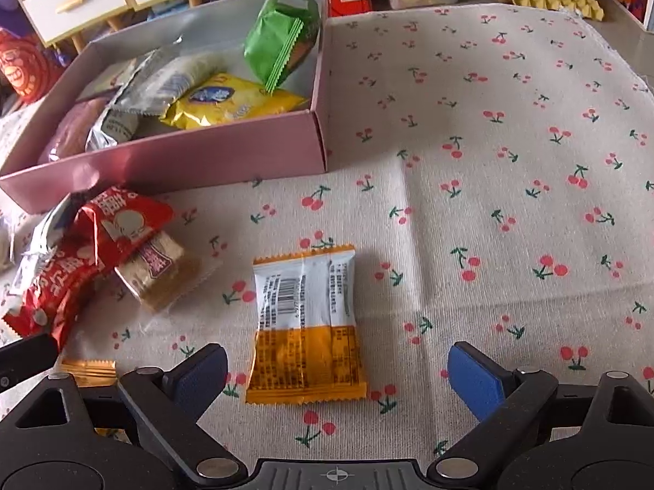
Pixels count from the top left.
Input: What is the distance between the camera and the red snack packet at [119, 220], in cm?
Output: Roughly 19.1cm from the viewpoint.
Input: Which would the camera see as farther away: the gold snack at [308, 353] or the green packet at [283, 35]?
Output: Looks like the green packet.
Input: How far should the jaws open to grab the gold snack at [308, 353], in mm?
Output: Looks like 41mm.
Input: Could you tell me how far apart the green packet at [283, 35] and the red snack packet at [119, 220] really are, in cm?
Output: Roughly 14.3cm in a straight line.
